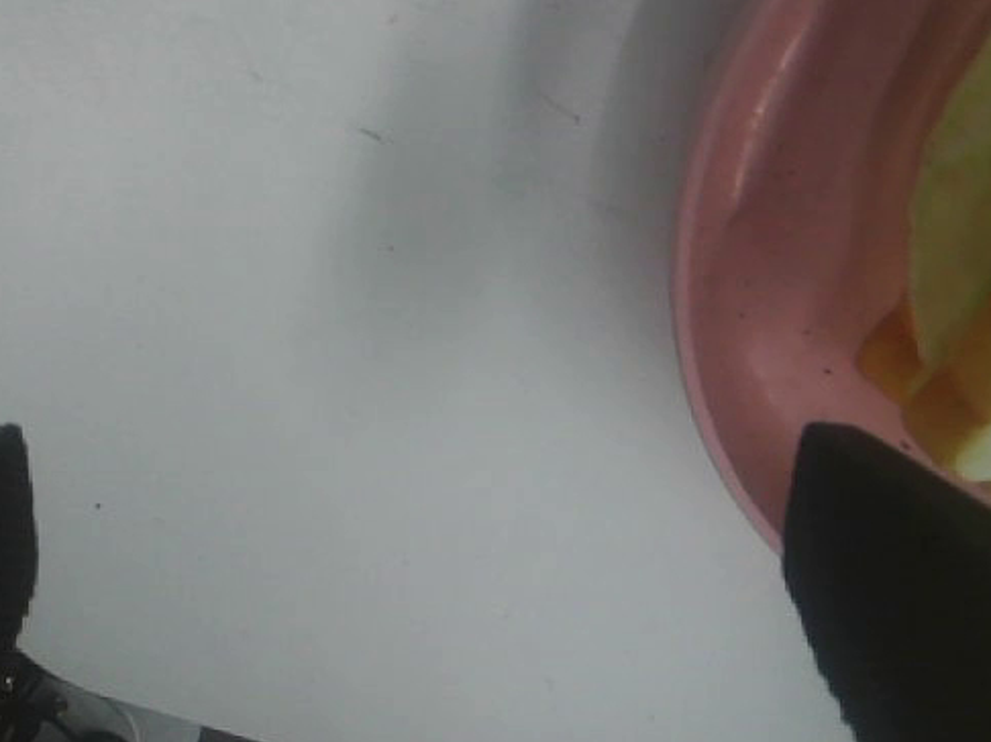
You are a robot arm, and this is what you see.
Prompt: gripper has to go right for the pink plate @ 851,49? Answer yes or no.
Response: Yes

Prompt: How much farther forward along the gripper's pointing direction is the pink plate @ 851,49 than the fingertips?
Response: 11.0 centimetres

